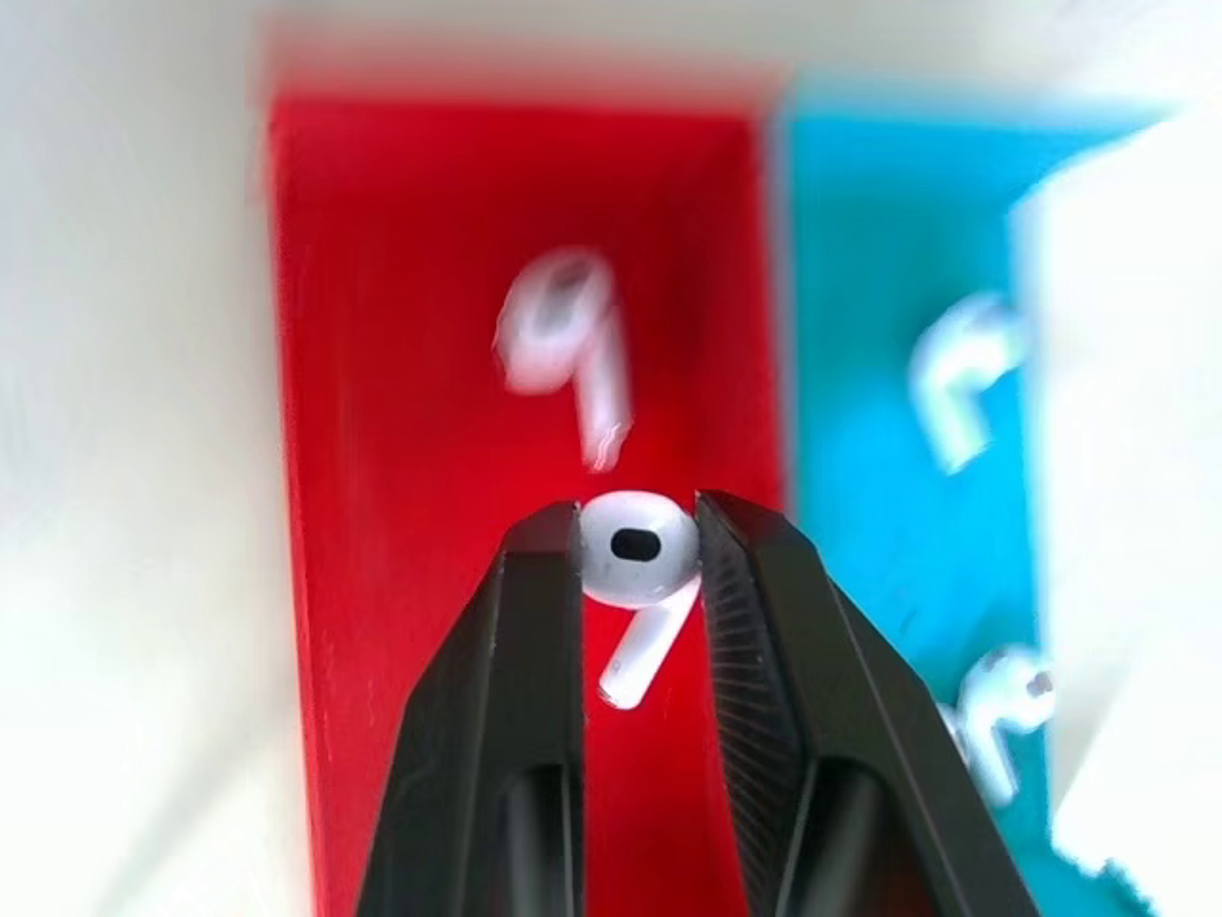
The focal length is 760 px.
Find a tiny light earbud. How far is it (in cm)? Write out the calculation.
Location: (974, 344)
Edge pixels: (932, 442), (992, 295)
Apparent span = sqrt((992 - 932)^2 + (442 - 295)^2) = 159 px
Physical span: about 3.7 cm
Distance = focal length * physical span / apparent span = 760 * 3.7 / 159 = 17.7 cm
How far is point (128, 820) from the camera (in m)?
0.13
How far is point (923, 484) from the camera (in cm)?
16.3
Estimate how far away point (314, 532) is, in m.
0.13
